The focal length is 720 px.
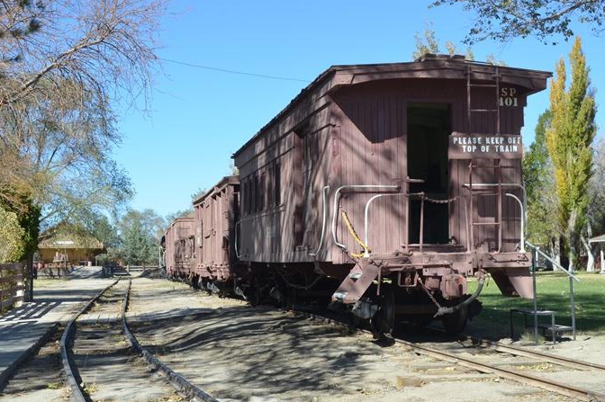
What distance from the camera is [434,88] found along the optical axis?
434 inches

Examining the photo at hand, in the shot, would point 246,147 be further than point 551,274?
No

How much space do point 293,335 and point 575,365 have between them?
17.8ft

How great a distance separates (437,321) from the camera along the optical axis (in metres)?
14.4

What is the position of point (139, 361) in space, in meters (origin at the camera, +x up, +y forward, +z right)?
(-2.48, 11.03, -2.51)

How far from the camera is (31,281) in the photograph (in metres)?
25.4

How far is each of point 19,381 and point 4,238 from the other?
13.6 metres

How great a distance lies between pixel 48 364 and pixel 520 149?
25.8ft

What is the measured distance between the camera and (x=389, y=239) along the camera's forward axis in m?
10.8

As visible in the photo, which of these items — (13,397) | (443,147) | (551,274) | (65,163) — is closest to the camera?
(13,397)

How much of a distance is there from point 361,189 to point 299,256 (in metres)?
2.47

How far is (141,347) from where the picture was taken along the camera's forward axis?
1210 cm

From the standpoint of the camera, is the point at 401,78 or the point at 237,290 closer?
the point at 401,78

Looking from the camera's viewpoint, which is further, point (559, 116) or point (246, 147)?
point (559, 116)

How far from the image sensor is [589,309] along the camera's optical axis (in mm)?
16788

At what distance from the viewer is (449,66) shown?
10.6 metres

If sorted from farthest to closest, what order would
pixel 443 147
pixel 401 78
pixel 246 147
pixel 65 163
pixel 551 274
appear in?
pixel 551 274, pixel 65 163, pixel 246 147, pixel 443 147, pixel 401 78

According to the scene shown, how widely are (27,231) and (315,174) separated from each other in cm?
1702

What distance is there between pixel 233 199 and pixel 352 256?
37.3 feet

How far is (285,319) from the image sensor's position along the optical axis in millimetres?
15760

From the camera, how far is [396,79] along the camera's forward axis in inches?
424

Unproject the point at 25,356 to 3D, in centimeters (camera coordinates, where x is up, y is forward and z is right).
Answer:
(-243, 1122, -433)

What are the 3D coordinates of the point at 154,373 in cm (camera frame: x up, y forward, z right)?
(-236, 980, -202)
